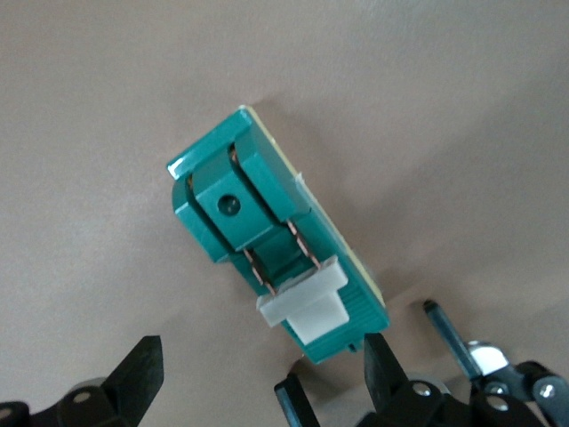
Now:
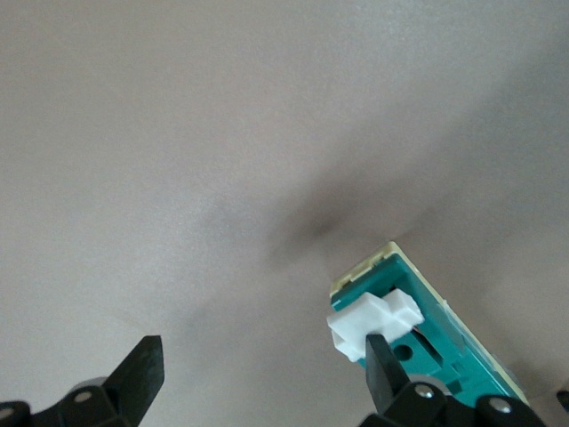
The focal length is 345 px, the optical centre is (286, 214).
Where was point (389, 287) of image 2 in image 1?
[230, 143]
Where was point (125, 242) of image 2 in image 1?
out of view
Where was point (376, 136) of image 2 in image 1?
out of view
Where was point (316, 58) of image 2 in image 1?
out of view
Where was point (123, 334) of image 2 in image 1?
out of view
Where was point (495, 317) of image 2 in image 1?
[356, 204]
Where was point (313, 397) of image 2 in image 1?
[163, 302]
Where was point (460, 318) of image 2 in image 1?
[320, 204]
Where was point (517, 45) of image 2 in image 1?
out of view
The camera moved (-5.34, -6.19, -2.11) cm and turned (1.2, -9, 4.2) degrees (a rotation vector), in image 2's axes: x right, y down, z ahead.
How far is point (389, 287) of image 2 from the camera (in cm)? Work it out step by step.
Same point in image 1: (230, 143)
Lens distortion: small
Corrected for the turn = (230, 143) rotated by (-1.2, 9, -4.2) degrees = (280, 154)
Shift in y = 154 - 287 = -133 px
Pixels from centre = 154 - 214 = -60 px
Depth = (focal length · move down - pixels from centre · move ahead) / shift = (345 · (-6.19) - (-60) · (-2.11)) / (-133) = (-2135.55 - 126.6) / (-133) = -2262.15 / (-133) = 17.0 cm
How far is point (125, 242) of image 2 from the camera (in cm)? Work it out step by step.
Same point in image 1: out of view, so can't triangulate
Depth by eye ≈ 22.3 cm
